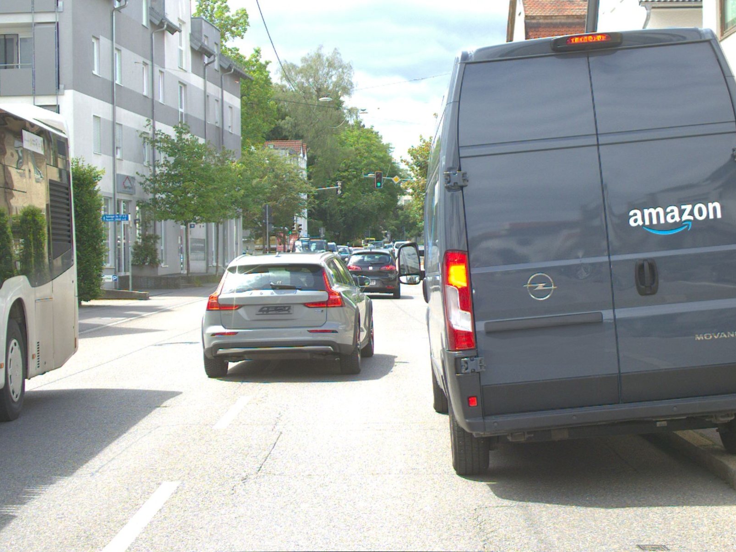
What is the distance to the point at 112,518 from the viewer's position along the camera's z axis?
8.84 meters

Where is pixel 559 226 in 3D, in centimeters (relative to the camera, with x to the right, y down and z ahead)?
(115, -29, 942)

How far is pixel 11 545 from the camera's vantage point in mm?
8131

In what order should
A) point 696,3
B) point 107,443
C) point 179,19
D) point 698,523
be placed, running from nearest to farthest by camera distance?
point 698,523
point 107,443
point 696,3
point 179,19

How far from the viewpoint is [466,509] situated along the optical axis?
356 inches

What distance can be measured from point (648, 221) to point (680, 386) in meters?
1.00

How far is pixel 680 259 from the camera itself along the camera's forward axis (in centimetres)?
937

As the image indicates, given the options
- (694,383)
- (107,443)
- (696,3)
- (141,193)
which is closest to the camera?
(694,383)

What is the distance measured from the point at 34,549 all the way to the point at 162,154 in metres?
58.6

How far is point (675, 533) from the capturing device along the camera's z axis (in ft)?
27.0

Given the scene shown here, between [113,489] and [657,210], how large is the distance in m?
3.77

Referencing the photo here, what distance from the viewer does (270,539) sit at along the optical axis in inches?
326

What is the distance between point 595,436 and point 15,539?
388cm

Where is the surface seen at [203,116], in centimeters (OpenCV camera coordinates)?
(-770, -743, 7375)

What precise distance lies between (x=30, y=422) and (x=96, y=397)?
2231mm

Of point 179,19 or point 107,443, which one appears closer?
point 107,443

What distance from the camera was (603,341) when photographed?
9306mm

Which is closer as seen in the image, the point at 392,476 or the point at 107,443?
the point at 392,476

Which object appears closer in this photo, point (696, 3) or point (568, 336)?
point (568, 336)

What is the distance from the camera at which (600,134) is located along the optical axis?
9450 millimetres

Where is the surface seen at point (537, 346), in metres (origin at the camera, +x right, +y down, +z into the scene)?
(1.01, 0.42, 9.46)

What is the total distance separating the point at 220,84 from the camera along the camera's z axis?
7688cm

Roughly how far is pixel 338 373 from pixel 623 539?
11174 mm
